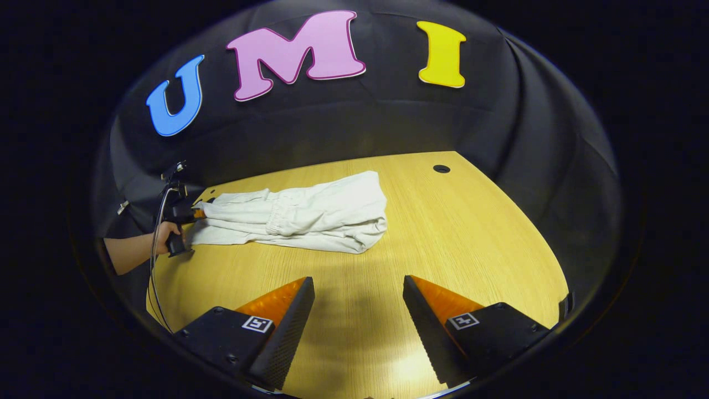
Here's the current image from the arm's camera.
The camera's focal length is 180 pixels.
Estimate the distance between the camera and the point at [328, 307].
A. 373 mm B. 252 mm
B. 252 mm

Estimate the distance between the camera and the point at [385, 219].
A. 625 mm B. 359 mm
B. 359 mm

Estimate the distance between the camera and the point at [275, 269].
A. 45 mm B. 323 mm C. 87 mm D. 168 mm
B. 323 mm

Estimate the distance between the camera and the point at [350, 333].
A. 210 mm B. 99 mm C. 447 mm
A. 210 mm

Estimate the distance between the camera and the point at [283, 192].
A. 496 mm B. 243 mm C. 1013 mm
A. 496 mm

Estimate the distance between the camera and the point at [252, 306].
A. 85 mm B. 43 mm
A. 85 mm

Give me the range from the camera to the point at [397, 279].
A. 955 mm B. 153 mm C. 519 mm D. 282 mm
D. 282 mm

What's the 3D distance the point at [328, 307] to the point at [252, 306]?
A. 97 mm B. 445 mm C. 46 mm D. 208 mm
D. 208 mm

